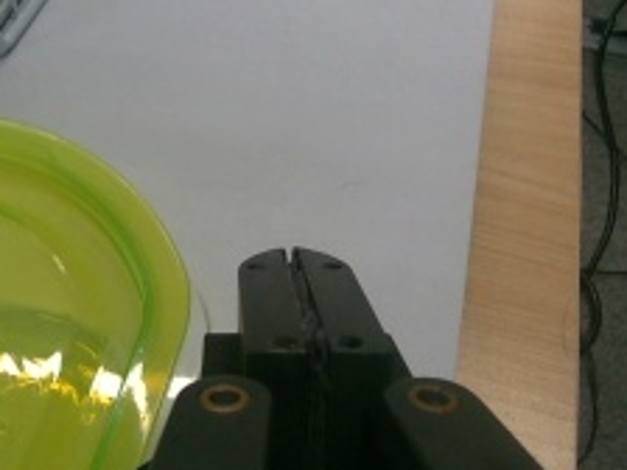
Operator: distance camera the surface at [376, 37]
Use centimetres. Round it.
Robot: 24 cm
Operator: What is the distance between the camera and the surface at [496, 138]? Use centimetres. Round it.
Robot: 24 cm
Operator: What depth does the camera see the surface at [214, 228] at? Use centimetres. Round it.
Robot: 19 cm
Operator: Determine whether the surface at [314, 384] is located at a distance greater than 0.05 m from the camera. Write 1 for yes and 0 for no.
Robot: 1
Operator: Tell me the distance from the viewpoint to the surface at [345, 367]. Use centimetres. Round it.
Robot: 8 cm
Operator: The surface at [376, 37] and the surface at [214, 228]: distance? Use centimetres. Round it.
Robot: 10 cm
